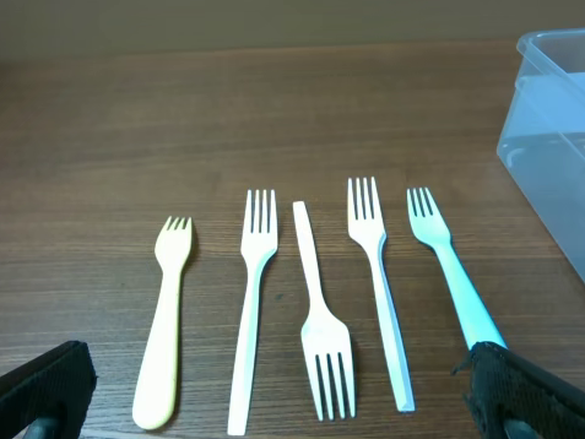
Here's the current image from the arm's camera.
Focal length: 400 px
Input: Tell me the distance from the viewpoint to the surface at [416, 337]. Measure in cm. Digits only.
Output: 24.0
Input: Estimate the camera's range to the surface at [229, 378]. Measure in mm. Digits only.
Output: 226
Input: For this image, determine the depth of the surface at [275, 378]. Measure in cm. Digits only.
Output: 22.5
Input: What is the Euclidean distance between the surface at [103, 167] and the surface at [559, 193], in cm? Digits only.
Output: 38.0
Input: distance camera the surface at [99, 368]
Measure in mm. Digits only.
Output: 232
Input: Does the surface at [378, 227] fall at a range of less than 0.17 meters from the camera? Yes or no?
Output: no
